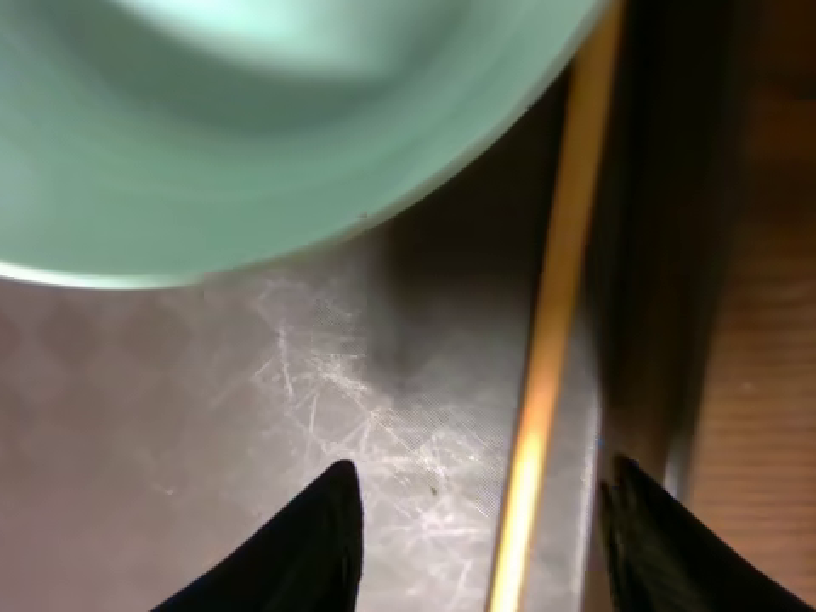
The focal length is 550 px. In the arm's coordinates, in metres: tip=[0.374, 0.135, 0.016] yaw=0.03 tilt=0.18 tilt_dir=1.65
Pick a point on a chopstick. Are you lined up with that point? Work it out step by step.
Chopstick: pixel (553, 291)
Where the gripper would land: (472, 434)
Offset right in the image: about 0.015 m
Offset up in the image: about 0.033 m
Image right, in the arm's axes = (cos(yaw), sin(yaw)) = (cos(0.03), sin(0.03)) = (1.000, 0.030)
Image up, in the arm's axes = (-sin(yaw), cos(yaw)) = (-0.030, 1.000)
Move = offset right * image right + offset up * image up = 0.015 * (1.000, 0.030) + 0.033 * (-0.030, 1.000) = (0.014, 0.033) m
Goal = tip + move = (0.374, 0.135) + (0.014, 0.033) = (0.388, 0.168) m
Distance to move = sqrt(0.014^2 + 0.033^2) = 0.036 m
Lined up (within 0.02 m)? 0.036 >= 0.02, so no
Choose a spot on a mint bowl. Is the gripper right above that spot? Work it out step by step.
Mint bowl: pixel (255, 118)
Where the gripper would land: (472, 434)
Offset right in the image: about -0.040 m
Offset up in the image: about 0.065 m
Image right, in the arm's axes = (cos(yaw), sin(yaw)) = (cos(0.03), sin(0.03)) = (1.000, 0.030)
Image up, in the arm's axes = (-sin(yaw), cos(yaw)) = (-0.030, 1.000)
Move = offset right * image right + offset up * image up = -0.040 * (1.000, 0.030) + 0.065 * (-0.030, 1.000) = (-0.042, 0.064) m
Goal = tip + move = (0.374, 0.135) + (-0.042, 0.064) = (0.332, 0.199) m
Distance to move = sqrt((-0.042)^2 + 0.064^2) = 0.077 m
Lined up (within 0.02 m)? 0.077 >= 0.02, so no
